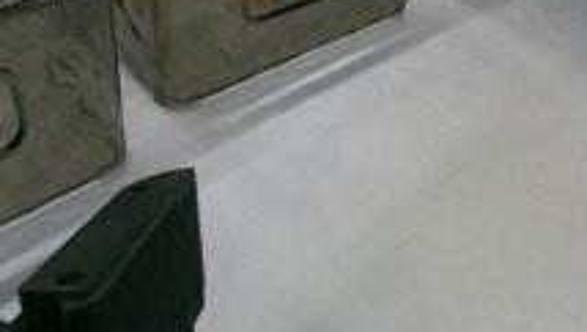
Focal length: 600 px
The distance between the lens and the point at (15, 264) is 0.190 metres.
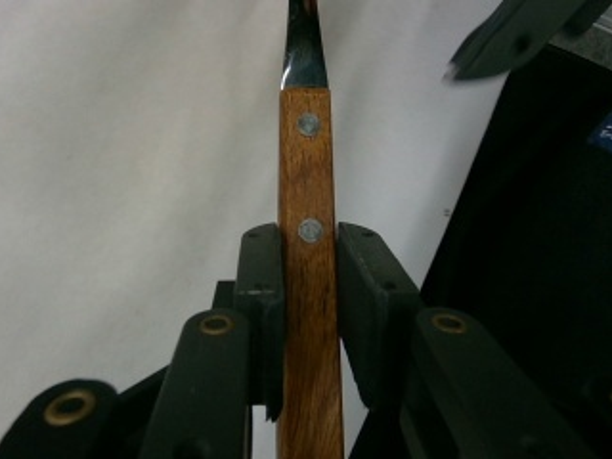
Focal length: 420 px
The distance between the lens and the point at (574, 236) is 0.202 metres.
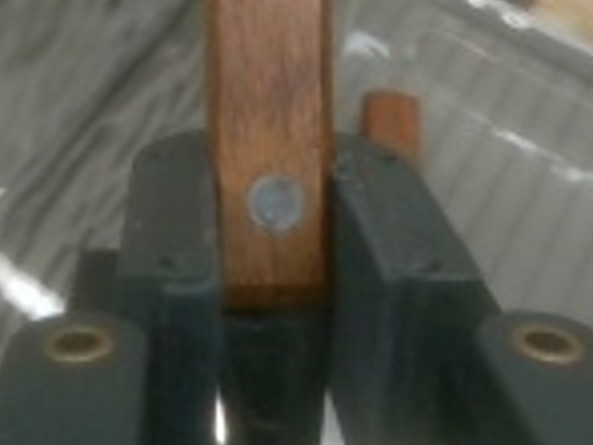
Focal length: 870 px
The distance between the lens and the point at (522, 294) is 0.253 metres.
